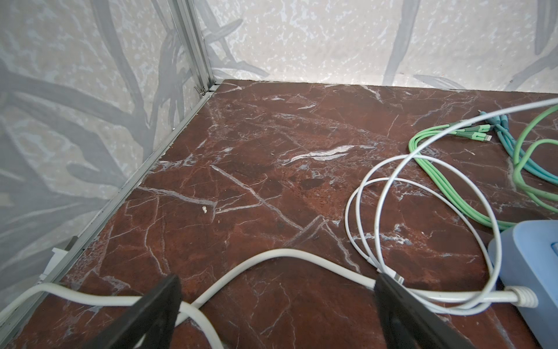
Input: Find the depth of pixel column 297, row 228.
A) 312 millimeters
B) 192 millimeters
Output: B
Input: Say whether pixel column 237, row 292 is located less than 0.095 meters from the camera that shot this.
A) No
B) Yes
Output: A
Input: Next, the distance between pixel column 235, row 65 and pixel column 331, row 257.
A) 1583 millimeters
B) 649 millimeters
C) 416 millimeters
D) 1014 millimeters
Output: C
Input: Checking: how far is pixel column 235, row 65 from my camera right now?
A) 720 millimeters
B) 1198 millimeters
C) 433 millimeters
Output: C
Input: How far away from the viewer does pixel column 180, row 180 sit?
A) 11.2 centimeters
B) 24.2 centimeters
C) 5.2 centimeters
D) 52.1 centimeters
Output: B
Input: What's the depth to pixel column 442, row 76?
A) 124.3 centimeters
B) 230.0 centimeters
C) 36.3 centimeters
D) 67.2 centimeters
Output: C
